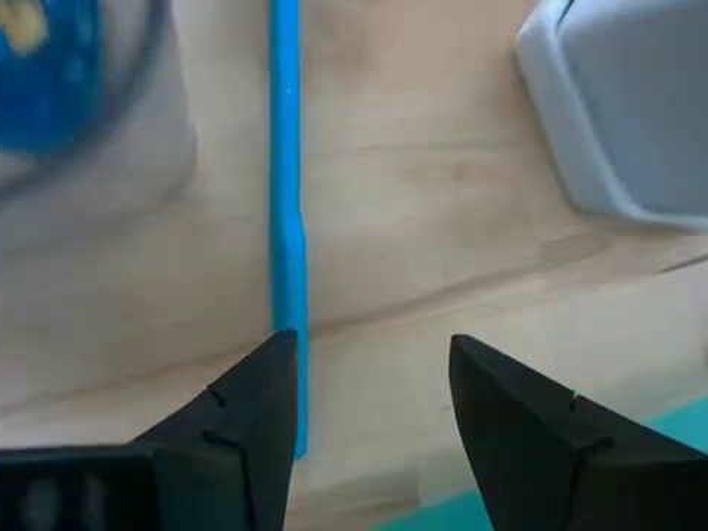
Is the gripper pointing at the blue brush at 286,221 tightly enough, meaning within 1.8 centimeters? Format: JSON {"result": false}
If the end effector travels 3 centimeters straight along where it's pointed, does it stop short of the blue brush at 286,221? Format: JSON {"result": true}
